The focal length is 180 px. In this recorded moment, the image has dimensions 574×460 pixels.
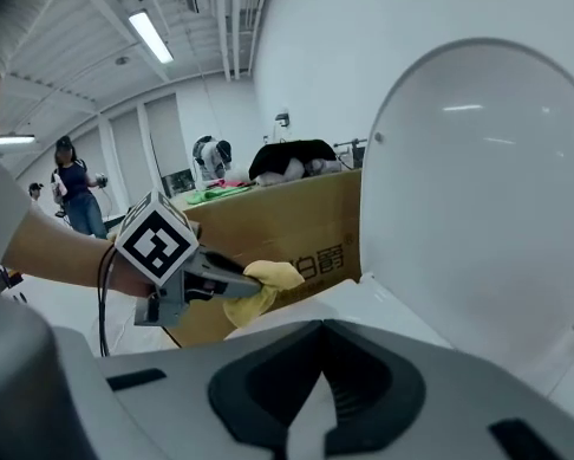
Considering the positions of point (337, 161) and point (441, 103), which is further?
point (337, 161)

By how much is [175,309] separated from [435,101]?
0.41 m

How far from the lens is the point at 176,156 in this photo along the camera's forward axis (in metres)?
3.24

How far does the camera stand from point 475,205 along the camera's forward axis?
12.6 centimetres

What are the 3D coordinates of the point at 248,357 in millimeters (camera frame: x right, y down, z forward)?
(-18, 52, 65)

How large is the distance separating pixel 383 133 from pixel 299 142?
0.25 meters

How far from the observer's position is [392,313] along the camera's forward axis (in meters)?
0.27

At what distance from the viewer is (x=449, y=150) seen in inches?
5.72

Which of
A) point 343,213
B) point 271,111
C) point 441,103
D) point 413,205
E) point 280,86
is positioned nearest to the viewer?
point 441,103

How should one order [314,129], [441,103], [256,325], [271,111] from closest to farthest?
[441,103] < [256,325] < [314,129] < [271,111]

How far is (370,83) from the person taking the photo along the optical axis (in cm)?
47.2

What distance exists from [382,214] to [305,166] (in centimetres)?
27.4

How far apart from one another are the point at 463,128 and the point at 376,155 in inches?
6.23

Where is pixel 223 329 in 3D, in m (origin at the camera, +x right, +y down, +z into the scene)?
(-0.192, 0.284, 0.478)

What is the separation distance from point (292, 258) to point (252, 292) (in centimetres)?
21.0

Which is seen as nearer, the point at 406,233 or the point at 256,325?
the point at 406,233

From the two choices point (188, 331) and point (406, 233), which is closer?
point (406, 233)

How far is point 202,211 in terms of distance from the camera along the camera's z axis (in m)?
0.37

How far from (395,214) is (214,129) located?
3646mm

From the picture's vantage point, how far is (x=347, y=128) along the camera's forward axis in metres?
0.69

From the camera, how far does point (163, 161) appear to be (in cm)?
322.1

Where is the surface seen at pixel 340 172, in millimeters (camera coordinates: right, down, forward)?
(128, -143, 412)

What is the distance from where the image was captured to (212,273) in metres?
0.22
